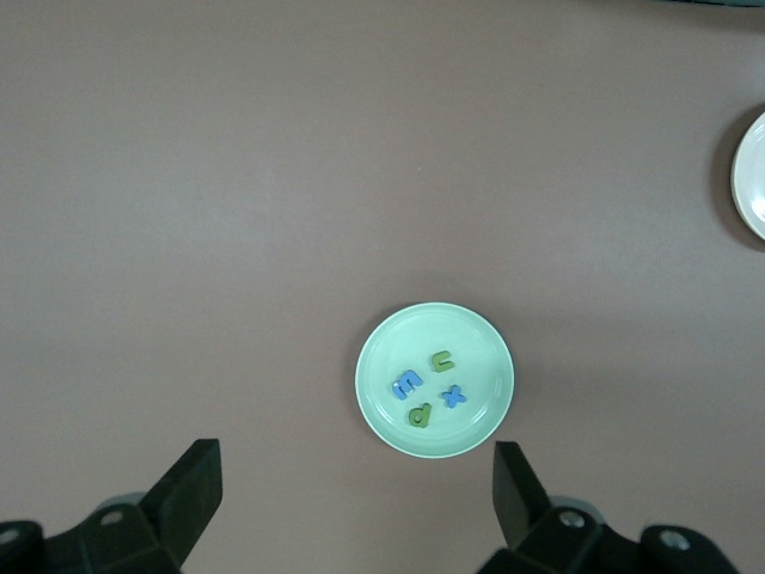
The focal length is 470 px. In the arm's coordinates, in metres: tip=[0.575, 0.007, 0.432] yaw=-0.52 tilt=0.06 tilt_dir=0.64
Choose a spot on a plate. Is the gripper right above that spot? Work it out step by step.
Plate: pixel (434, 370)
Going straight down, the gripper lands at: (370, 329)
Error right in the image ≈ 0.081 m
Error up in the image ≈ -0.054 m
Image right, in the arm's axes = (cos(yaw), sin(yaw)) = (cos(-0.52), sin(-0.52)) = (0.868, -0.497)
Image up, in the arm's axes = (-sin(yaw), cos(yaw)) = (0.497, 0.868)
Move = error right × image right + error up × image up = 0.081 × (0.868, -0.497) + (-0.054) × (0.497, 0.868) = (0.043, -0.087) m
Target = tip + move = (0.575, 0.007) + (0.043, -0.087) = (0.618, -0.080) m
Length of the move = √(0.043² + (-0.087)²) = 0.097 m
Lined up (within 0.02 m)? 0.097 ≥ 0.02, so no
